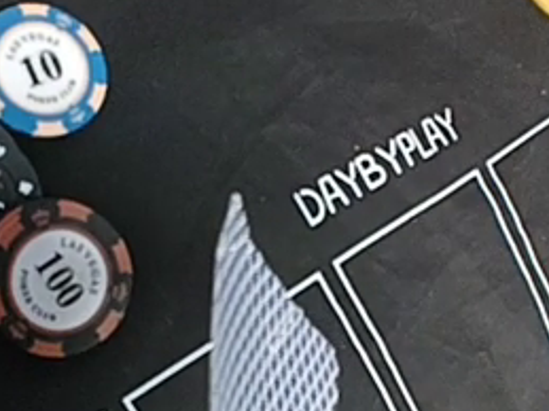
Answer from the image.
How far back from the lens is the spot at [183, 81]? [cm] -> 21.0cm
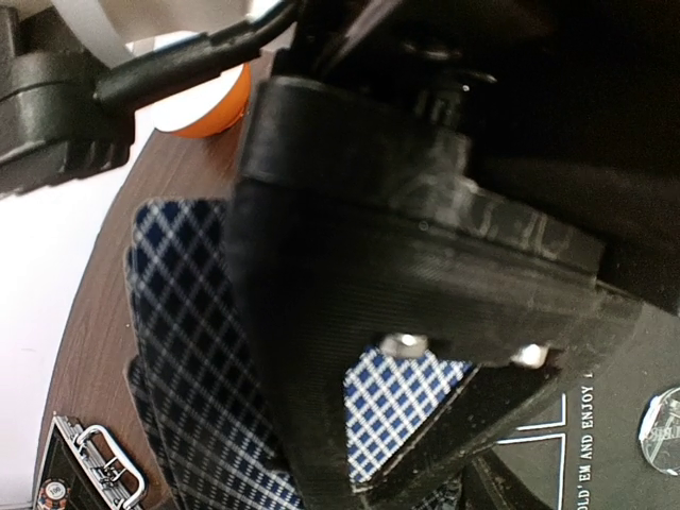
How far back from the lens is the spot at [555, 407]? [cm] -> 18.9cm
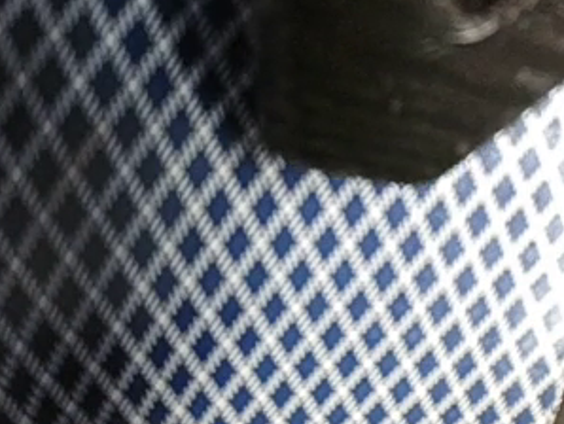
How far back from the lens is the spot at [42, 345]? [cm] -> 4.9cm
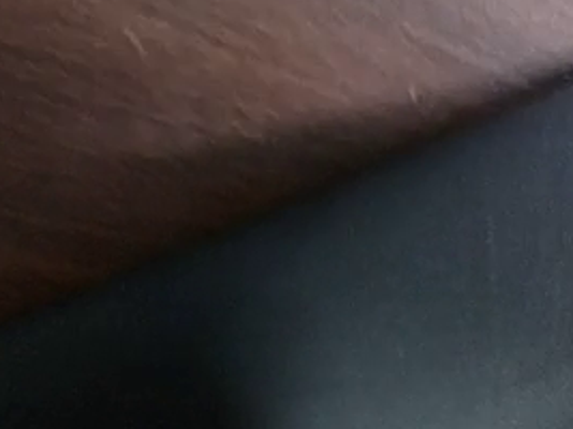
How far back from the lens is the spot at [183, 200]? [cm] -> 12.2cm
